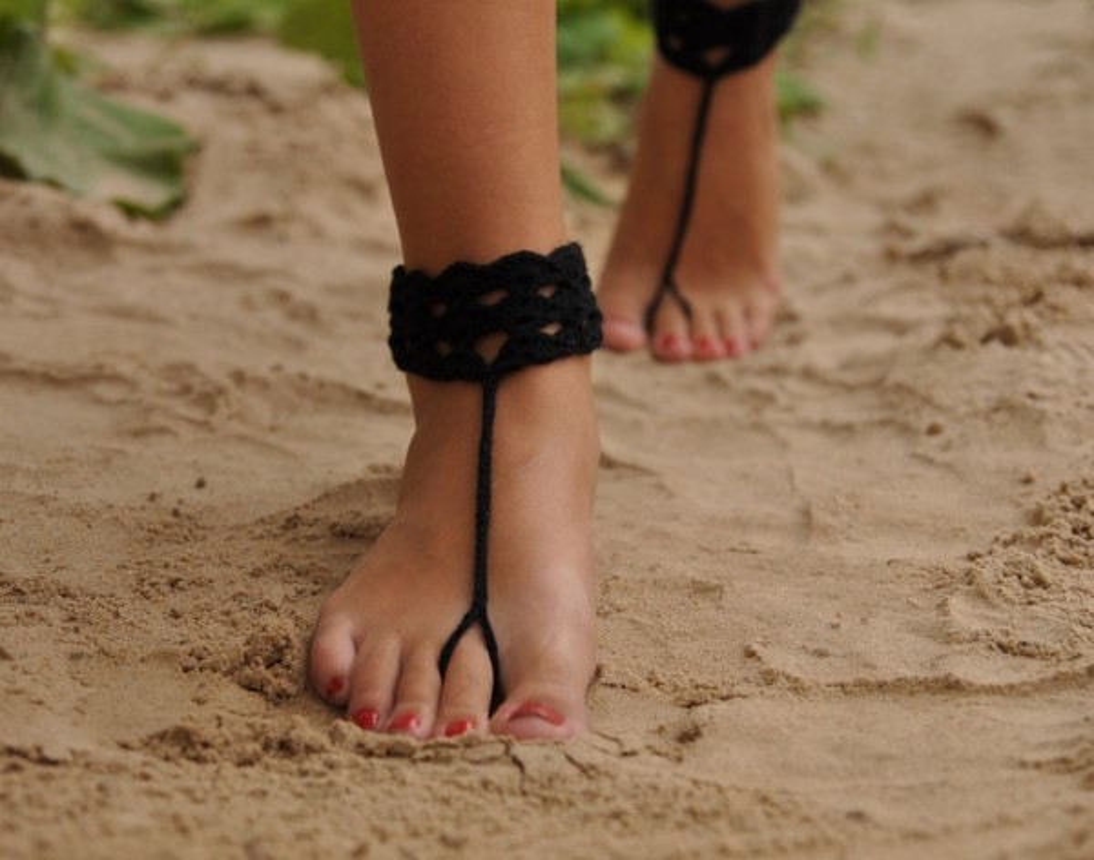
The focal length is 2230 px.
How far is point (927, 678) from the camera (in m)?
0.69
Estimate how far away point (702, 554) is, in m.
0.78
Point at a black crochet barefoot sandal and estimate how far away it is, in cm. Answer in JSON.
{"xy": [458, 347], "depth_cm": 73.2}
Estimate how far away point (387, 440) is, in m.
0.87
